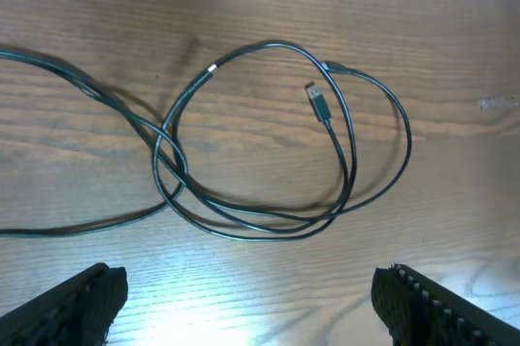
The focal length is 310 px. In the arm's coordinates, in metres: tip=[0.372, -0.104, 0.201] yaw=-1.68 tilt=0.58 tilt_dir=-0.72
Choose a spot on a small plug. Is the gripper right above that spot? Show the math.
Small plug: at (313, 91)
Spot straight below the gripper: (171, 211)
Gap right in the picture ≈ 0.146 m
Gap up in the picture ≈ 0.124 m
Picture right, in the arm's axes = (cos(yaw), sin(yaw)) = (cos(-1.68), sin(-1.68)) = (-0.109, -0.994)
Picture up, in the arm's axes = (-sin(yaw), cos(yaw)) = (0.994, -0.109)
Move = gap right * picture right + gap up * picture up = 0.146 * (-0.109, -0.994) + 0.124 * (0.994, -0.109) = (0.107, -0.159) m
New position = tip + move = (0.372, -0.104) + (0.107, -0.159) = (0.479, -0.263) m
Distance to move = sqrt(0.107^2 + (-0.159)^2) = 0.192 m
Lined up (within 0.02 m)? 0.192 >= 0.02, so no
